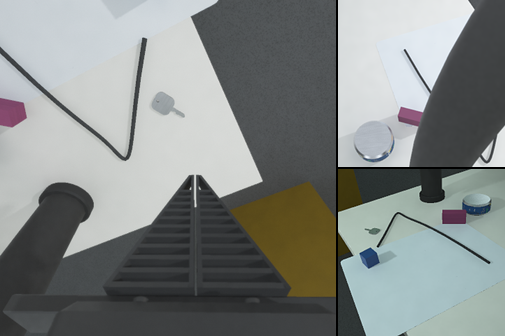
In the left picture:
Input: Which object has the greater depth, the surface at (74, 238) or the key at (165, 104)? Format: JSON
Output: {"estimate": "surface at (74, 238)"}
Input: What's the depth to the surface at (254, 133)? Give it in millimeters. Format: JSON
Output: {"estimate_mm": 1017}
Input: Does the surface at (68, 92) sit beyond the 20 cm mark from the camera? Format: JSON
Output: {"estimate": true}
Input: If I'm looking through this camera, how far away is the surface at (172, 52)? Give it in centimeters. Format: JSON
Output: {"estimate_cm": 27}
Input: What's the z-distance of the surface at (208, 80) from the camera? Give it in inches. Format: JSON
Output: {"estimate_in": 11}
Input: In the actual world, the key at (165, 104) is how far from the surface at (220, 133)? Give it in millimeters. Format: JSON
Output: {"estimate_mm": 92}
